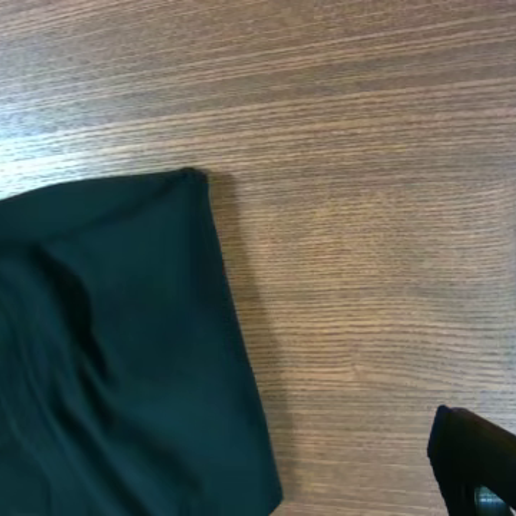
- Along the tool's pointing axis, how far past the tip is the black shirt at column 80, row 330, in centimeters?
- 14.5 cm
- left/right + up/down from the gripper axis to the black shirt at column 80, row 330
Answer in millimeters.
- 77 mm left, then 73 mm down
